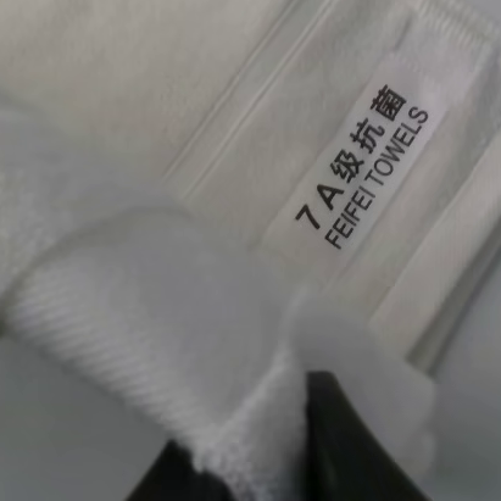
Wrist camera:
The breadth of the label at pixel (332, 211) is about 30 millimeters.
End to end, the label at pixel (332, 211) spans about 83 millimeters.
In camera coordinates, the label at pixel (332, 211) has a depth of 270 millimeters.
